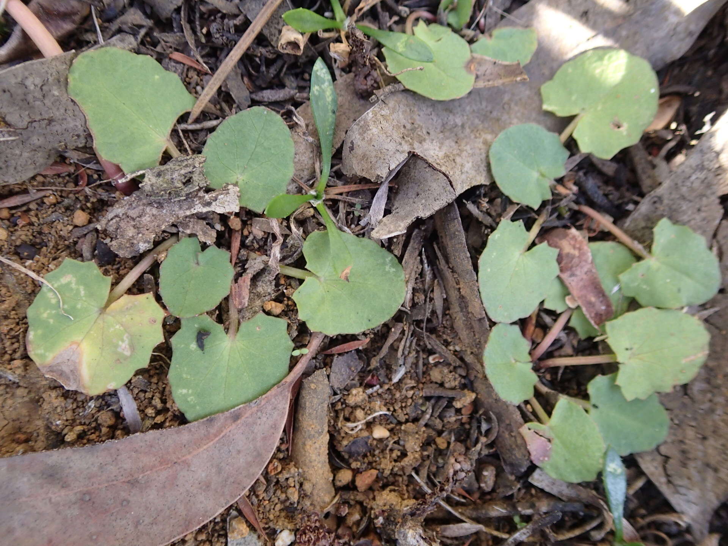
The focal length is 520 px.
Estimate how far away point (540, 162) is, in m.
0.135
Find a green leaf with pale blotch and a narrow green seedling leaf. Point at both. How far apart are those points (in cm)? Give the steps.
Green leaf with pale blotch: pixel (91, 330), depth ≈ 11.9 cm
Narrow green seedling leaf: pixel (324, 116), depth ≈ 12.3 cm
Offset across the image ≈ 7.2 cm
Depth offset = 12.3 - 11.9 = 0.4 cm
Distance = sqrt(offset across the image^2 + depth offset^2) = sqrt(7.2^2 + 0.4^2) = 7.2 cm
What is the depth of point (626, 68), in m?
0.133
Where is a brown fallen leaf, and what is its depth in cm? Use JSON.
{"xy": [580, 273], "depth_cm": 13.4}
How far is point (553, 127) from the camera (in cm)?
13.8
